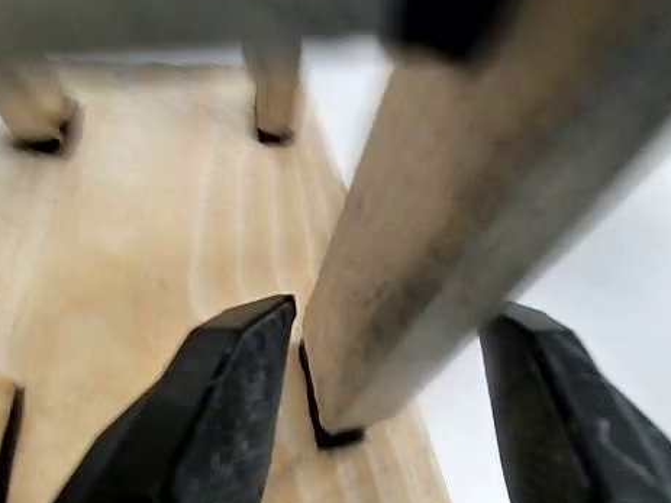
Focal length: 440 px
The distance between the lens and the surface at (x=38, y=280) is 16.6 centimetres.
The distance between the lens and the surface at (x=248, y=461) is 7.2 centimetres.
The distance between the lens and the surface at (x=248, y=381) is 7.3 centimetres.
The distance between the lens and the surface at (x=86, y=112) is 24.0 centimetres.
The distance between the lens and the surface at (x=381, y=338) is 8.1 centimetres.
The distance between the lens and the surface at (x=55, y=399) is 13.6 centimetres.
